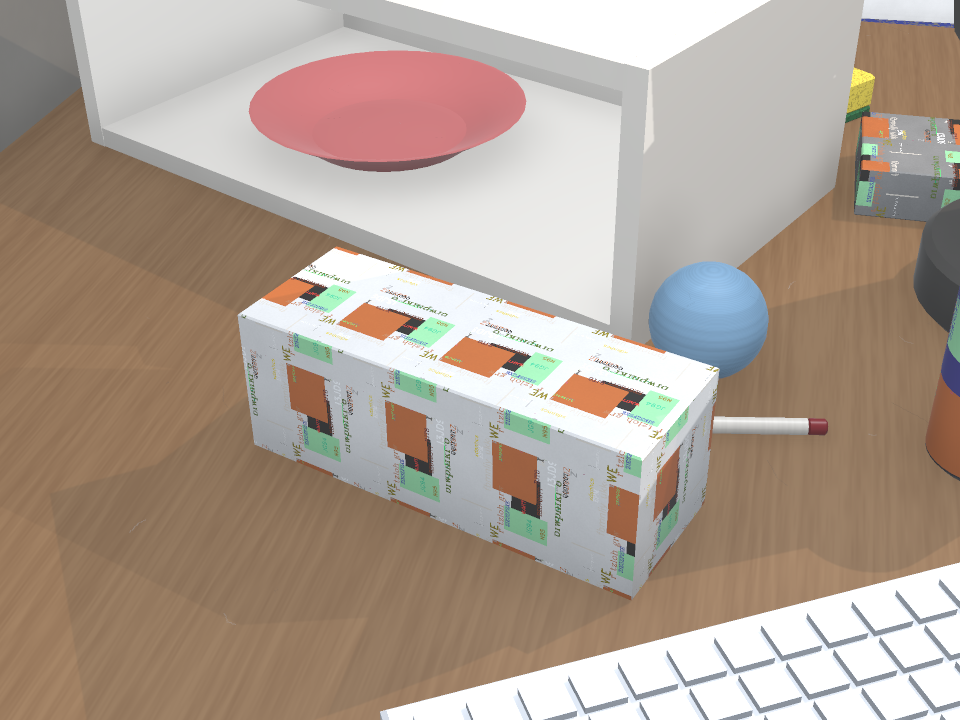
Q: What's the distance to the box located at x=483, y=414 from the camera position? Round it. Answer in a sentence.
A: The box located at x=483, y=414 sits 52 centimetres from the camera.
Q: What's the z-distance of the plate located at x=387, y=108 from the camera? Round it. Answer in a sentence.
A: Seen from the camera, the plate located at x=387, y=108 lies at a depth of 88 centimetres.
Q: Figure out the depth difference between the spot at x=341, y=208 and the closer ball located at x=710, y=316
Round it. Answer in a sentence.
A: The distance from the camera to the spot at x=341, y=208 exceeds that to the ball located at x=710, y=316 by 16 centimetres.
